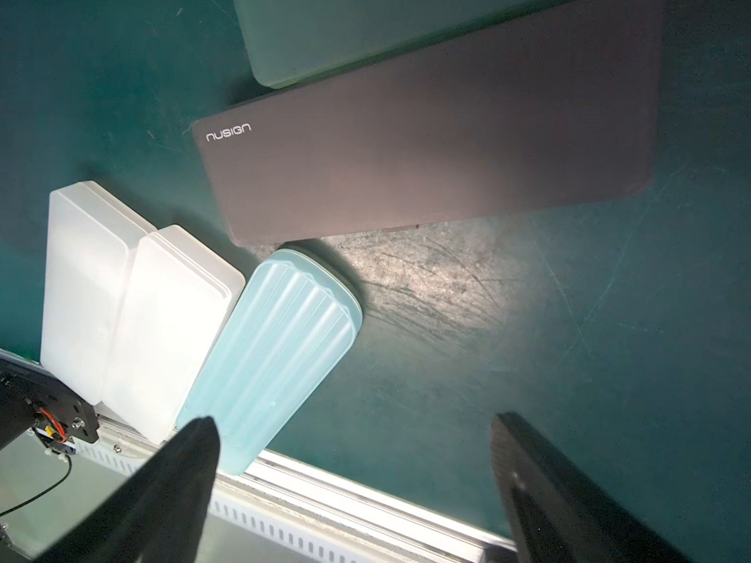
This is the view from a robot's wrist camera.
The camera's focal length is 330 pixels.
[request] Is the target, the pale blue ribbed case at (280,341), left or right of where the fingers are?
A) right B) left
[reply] B
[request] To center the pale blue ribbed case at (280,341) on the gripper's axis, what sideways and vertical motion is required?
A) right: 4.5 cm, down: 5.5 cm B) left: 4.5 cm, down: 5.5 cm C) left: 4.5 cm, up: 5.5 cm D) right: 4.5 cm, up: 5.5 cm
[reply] B
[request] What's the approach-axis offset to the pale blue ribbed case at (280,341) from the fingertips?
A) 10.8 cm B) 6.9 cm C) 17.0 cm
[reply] A
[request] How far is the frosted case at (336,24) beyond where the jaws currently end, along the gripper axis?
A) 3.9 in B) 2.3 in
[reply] A
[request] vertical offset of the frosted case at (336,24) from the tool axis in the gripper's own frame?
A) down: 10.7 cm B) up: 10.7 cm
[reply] B
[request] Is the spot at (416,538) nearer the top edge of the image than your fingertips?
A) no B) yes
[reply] A
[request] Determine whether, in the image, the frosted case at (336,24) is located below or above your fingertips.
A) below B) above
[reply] B
